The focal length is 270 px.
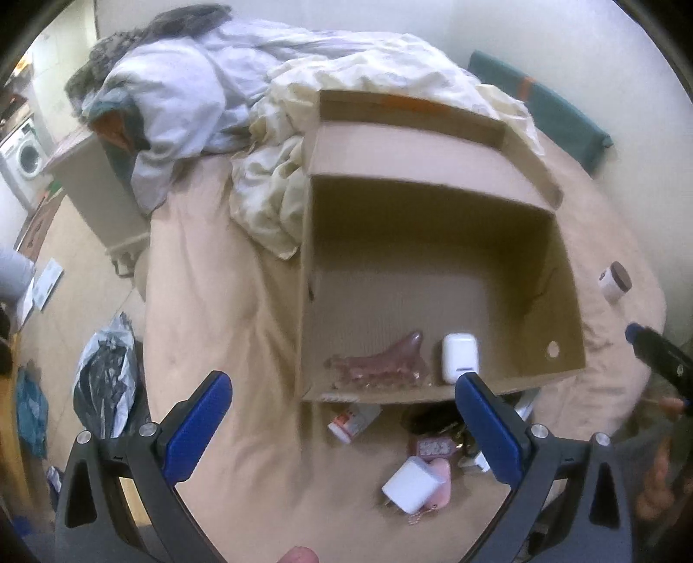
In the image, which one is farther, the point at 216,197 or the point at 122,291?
the point at 122,291

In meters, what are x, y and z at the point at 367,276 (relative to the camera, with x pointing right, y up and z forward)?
(0.028, 0.020, 0.300)

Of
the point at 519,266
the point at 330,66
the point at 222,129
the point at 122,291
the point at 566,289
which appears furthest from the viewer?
the point at 122,291

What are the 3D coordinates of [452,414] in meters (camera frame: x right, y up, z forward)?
(0.111, -0.122, 0.236)

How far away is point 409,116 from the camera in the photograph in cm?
31.0

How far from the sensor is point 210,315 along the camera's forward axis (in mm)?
275

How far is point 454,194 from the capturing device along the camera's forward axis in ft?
0.743

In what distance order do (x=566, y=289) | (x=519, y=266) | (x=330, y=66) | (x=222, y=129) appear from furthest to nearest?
(x=222, y=129)
(x=330, y=66)
(x=519, y=266)
(x=566, y=289)

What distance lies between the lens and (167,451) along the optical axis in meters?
0.056

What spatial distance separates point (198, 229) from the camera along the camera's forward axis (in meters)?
0.332

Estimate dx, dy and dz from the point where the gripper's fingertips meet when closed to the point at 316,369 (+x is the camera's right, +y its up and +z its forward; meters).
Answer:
(-0.027, -0.040, 0.129)

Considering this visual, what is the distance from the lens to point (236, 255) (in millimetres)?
315

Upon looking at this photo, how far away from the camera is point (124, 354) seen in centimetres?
51.1

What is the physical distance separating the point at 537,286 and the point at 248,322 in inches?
13.63

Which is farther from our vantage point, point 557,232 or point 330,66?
point 330,66

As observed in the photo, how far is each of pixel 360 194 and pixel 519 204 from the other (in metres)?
0.172

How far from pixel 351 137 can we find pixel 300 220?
0.117 m

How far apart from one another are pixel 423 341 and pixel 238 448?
0.220m

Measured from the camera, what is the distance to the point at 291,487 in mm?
197

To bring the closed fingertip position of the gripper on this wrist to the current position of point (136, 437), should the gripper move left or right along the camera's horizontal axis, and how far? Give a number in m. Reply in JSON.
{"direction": "left", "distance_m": 0.066}

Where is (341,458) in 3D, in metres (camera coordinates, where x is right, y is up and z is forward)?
(-0.002, -0.153, 0.216)

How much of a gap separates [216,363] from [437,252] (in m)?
0.286

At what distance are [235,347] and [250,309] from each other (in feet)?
0.154

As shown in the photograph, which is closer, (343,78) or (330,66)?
(343,78)

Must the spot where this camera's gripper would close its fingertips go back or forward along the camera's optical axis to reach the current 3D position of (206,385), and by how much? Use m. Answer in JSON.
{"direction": "back", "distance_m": 0.040}

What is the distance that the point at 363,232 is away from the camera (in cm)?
30.1

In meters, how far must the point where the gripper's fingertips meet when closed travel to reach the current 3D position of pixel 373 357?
0.138
